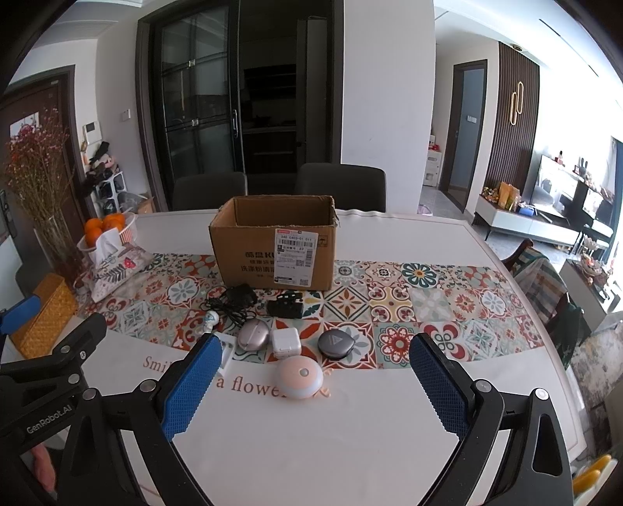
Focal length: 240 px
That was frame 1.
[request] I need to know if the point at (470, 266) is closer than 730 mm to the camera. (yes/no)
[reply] Yes.
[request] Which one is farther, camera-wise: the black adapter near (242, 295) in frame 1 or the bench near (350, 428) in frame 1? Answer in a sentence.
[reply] Comparing how far the black adapter near (242, 295) in frame 1 and the bench near (350, 428) in frame 1 are from the camera, the farther is the black adapter.
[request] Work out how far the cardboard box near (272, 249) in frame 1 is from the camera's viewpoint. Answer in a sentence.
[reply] Along the camera's viewing axis, the cardboard box near (272, 249) in frame 1 is 434 mm out.
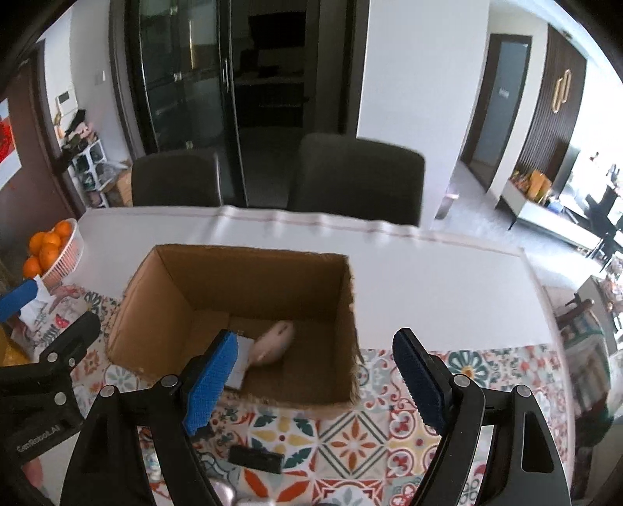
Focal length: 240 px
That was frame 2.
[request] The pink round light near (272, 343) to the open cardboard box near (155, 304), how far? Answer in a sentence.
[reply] A string stretched from the pink round light near (272, 343) to the open cardboard box near (155, 304) would measure 156 mm.
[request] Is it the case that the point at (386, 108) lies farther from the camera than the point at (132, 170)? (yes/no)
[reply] Yes.
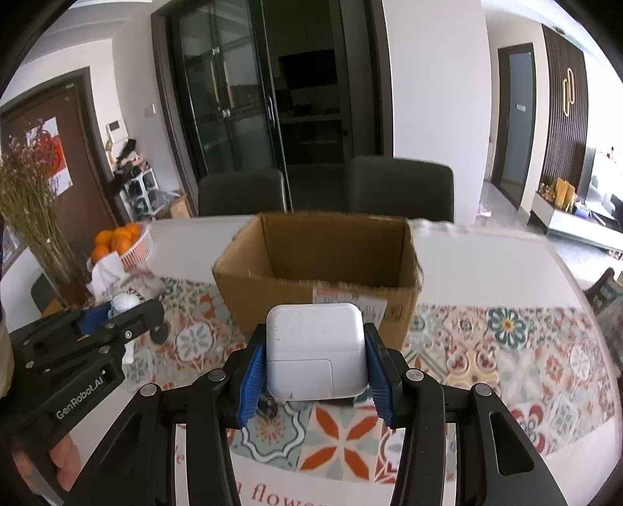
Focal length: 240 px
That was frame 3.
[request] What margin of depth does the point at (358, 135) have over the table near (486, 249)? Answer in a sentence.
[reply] The depth of the point at (358, 135) exceeds that of the table near (486, 249) by 924 mm.
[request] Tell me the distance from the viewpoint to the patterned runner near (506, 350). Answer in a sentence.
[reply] In this image, the depth of the patterned runner near (506, 350) is roughly 285 mm.
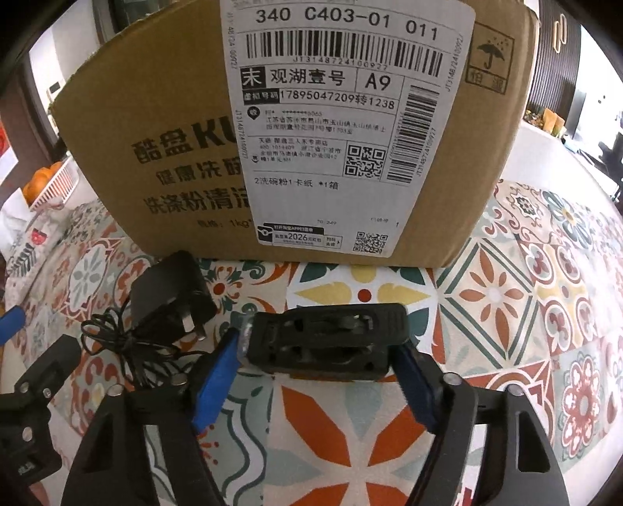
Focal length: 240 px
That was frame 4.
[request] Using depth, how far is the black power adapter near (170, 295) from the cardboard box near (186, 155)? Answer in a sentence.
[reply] The straight-line distance between the black power adapter near (170, 295) and the cardboard box near (186, 155) is 74 mm.
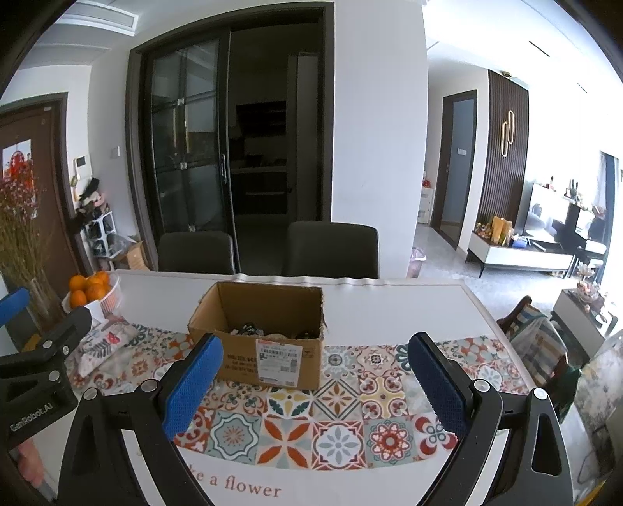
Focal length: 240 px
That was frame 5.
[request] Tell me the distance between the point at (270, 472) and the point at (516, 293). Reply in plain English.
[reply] Straight-line distance, the point at (270, 472) to the point at (516, 293): 2817 mm.
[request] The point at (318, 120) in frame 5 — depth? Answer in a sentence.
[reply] The depth of the point at (318, 120) in frame 5 is 1439 mm.
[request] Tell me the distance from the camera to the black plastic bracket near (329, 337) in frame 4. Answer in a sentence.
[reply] The black plastic bracket near (329, 337) in frame 4 is at a depth of 87 mm.
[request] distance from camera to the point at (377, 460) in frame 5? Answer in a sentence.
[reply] The camera is separated from the point at (377, 460) in frame 5 by 297 mm.
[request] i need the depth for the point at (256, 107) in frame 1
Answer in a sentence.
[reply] The estimated depth of the point at (256, 107) in frame 1 from the camera is 2848 mm.
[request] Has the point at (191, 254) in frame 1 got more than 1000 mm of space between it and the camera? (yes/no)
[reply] No.
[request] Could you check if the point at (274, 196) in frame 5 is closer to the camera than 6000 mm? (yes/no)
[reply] Yes.
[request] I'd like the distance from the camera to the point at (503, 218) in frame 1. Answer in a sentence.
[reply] The distance between the lens and the point at (503, 218) in frame 1 is 1946 mm.
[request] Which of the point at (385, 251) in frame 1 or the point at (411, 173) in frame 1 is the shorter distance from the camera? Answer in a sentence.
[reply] Of the point at (385, 251) in frame 1 and the point at (411, 173) in frame 1, the lower depth value goes to the point at (385, 251) in frame 1.
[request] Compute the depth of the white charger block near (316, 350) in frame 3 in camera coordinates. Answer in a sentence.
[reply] Relative to the camera, the white charger block near (316, 350) in frame 3 sits at a depth of 97 mm.
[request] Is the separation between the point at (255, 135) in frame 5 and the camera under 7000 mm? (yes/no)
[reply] Yes.
